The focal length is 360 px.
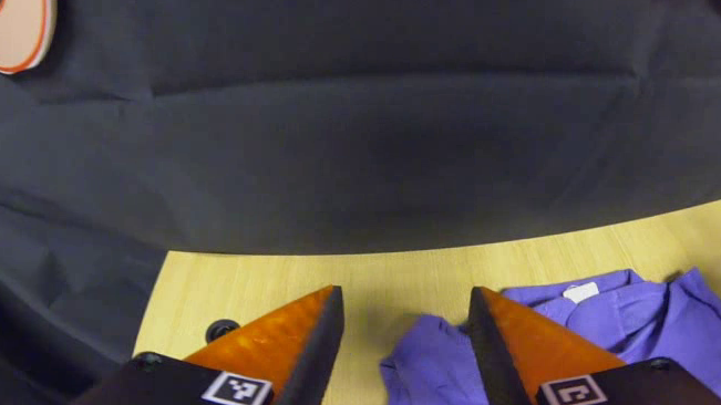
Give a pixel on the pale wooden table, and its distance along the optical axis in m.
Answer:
(668,238), 0.414 m

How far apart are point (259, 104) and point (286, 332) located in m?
0.187

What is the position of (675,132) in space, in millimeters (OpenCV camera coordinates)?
(299, -64, 234)

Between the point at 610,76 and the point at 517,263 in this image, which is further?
the point at 517,263

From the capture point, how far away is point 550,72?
0.634 feet

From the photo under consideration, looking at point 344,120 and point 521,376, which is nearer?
point 521,376

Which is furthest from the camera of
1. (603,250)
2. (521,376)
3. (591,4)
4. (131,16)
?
(603,250)

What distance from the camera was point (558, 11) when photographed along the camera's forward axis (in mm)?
152

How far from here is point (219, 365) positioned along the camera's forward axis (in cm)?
9.7

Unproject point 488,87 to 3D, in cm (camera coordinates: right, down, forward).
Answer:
(8.4, -8.4, 21.0)

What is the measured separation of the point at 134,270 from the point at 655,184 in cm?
83.2

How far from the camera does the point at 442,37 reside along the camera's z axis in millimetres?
177

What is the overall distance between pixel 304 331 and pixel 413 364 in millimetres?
317

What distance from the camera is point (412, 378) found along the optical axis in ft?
1.198

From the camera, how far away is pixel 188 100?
0.815ft

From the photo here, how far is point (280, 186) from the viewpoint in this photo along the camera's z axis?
0.334m

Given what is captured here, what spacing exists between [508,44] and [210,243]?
18.62 inches

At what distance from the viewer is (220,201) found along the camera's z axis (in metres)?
0.374
